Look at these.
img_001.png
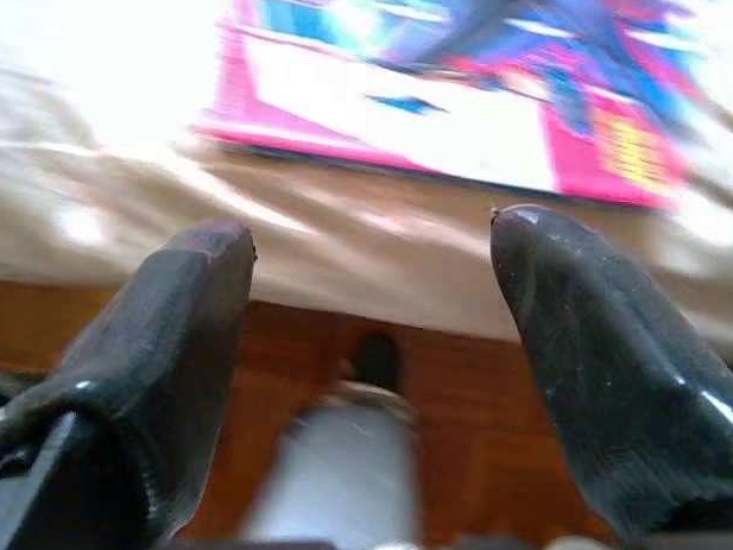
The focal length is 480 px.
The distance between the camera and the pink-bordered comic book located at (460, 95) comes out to 8.3 in.
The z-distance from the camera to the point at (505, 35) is 8.2 in.
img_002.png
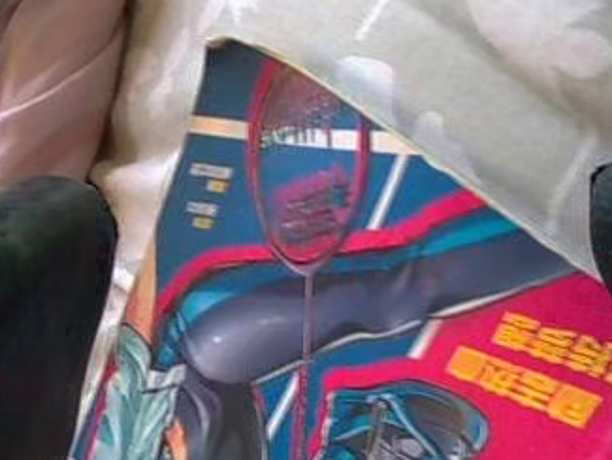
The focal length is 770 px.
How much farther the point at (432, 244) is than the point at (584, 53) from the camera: 0.8 in.
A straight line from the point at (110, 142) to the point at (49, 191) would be 9.5 in long.
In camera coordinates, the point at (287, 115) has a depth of 7.6 in.
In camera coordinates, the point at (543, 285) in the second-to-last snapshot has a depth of 3.1 in.
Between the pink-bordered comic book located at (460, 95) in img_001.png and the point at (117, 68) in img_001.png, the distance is 6.5 in.
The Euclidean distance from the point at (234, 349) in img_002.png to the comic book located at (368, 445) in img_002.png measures 2.1 in.
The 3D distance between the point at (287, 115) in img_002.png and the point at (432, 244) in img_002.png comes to 2.5 in.
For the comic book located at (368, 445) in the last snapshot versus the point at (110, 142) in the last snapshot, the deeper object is the point at (110, 142) in the last snapshot.
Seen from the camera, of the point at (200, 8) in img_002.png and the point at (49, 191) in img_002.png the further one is the point at (200, 8) in img_002.png.
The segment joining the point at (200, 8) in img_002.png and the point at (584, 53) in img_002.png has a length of 7.0 in.
